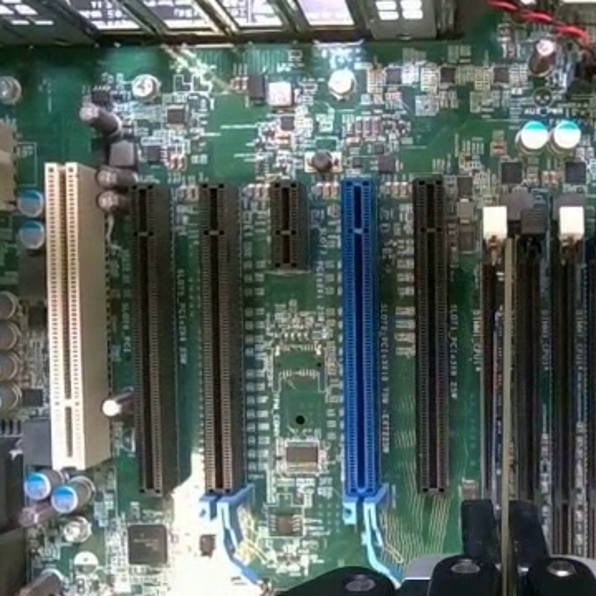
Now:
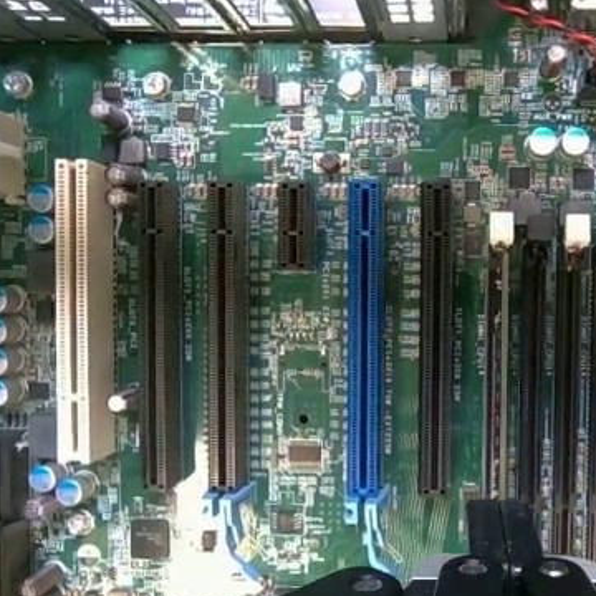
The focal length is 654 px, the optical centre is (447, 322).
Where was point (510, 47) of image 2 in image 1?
[499, 42]
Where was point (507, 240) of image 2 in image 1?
[501, 235]
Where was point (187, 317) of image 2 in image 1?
[181, 319]
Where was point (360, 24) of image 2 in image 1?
[348, 22]
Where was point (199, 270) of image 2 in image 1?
[192, 272]
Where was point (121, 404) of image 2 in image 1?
[116, 409]
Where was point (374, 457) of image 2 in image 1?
[372, 456]
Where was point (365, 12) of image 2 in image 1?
[353, 10]
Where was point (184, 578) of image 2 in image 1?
[183, 584]
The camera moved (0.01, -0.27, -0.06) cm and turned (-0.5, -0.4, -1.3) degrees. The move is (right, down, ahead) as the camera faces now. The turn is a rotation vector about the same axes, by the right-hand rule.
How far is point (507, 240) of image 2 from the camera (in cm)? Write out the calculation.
In image 1: (501, 235)
Lens distortion: small
Without the rotation = (501, 235) rotated by (0.5, 0.4, 1.3) degrees = (508, 230)
Parallax in y = 230 - 240 = -10 px
Pixels from centre = 230 - 322 = -92 px
Depth = (focal length × move down - pixels from centre × move ahead) / parallax = (654 × (-0.27) - (-92) × (-0.06)) / (-10) = (-176.58 - 5.52) / (-10) = -182.1 / (-10) = 18.2 cm
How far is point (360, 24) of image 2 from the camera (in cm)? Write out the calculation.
In image 1: (348, 22)
Lens distortion: small
Without the rotation = (348, 22) rotated by (0.5, 0.4, 1.3) degrees = (359, 13)
Parallax in y = 13 - 24 = -11 px
Pixels from centre = 13 - 322 = -309 px
Depth = (focal length × move down - pixels from centre × move ahead) / parallax = (654 × (-0.27) - (-309) × (-0.06)) / (-11) = (-176.58 - 18.54) / (-11) = -195.12 / (-11) = 17.7 cm
